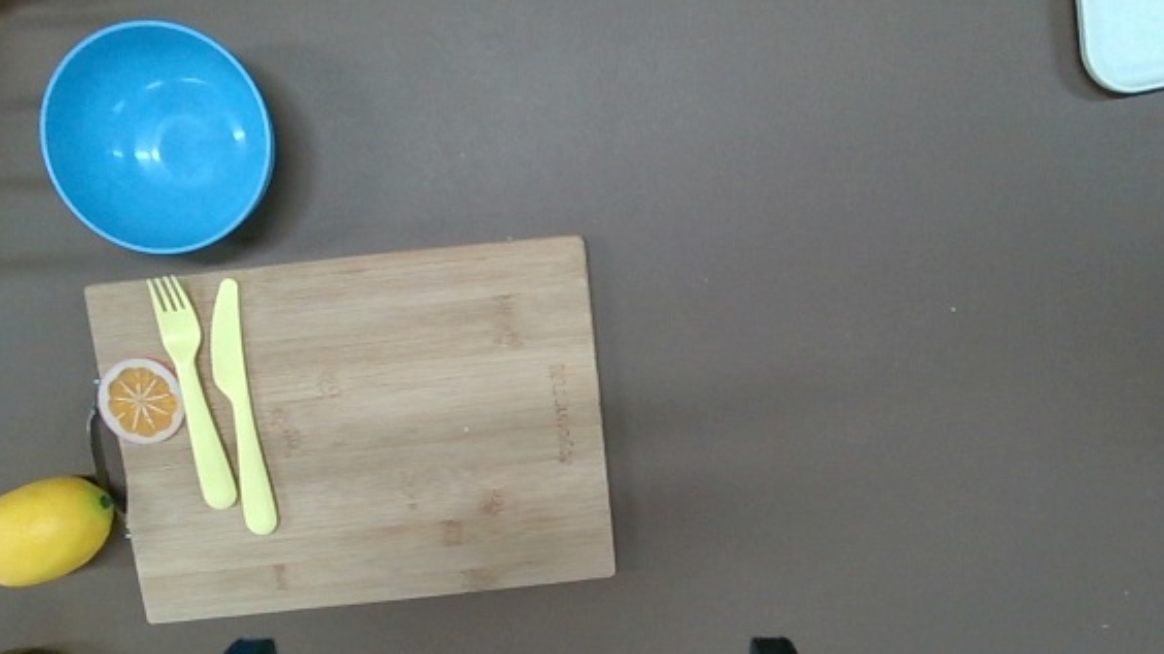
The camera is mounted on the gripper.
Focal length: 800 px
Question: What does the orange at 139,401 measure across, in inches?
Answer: 2.2 in

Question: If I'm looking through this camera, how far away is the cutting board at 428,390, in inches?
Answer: 21.1 in

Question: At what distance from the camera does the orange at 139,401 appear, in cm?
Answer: 52.9 cm

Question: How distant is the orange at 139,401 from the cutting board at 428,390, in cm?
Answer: 19.2 cm

